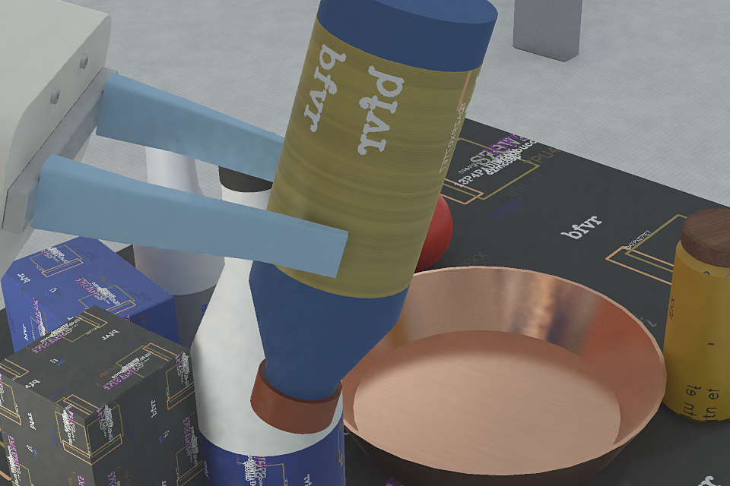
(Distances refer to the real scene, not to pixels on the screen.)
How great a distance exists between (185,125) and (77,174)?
76mm

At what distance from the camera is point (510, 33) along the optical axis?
3.144 meters

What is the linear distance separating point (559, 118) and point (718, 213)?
1905mm

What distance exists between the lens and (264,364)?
43.5 centimetres

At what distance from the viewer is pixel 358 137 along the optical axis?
36.6cm

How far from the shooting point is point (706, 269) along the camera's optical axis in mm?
797

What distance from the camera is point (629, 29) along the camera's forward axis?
314.8 centimetres

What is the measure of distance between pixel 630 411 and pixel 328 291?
1.663ft

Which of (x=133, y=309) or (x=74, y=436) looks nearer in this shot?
(x=74, y=436)

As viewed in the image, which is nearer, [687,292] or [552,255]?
[687,292]

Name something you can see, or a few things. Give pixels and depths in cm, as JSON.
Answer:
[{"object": "bottle", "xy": [362, 184], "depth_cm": 37.2}]

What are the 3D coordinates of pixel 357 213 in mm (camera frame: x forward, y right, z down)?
(376, -2, -9)

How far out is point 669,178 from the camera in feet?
8.049

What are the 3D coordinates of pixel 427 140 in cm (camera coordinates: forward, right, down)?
(37.0, 1.9, -3.1)

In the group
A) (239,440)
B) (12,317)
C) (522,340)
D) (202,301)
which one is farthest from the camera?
(522,340)

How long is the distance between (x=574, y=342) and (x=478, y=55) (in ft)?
1.923

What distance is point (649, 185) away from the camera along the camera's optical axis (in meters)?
1.157

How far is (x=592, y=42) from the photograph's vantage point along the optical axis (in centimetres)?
307.7
